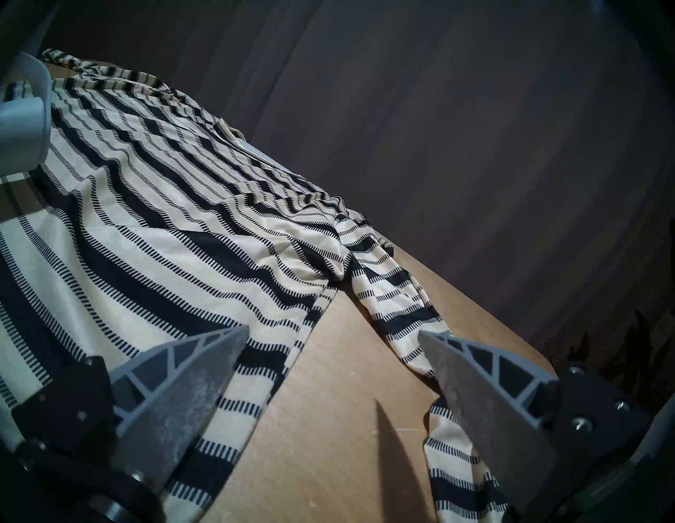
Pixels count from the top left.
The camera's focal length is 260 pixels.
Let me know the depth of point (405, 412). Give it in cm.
around 14.7 centimeters
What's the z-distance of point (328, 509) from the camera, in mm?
around 85 millimeters
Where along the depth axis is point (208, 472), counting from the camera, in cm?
around 7.6 centimeters
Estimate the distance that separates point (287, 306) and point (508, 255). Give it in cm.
around 97.9 centimeters
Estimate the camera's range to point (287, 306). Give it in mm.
around 162 millimeters
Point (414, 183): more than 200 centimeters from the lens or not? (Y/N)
N
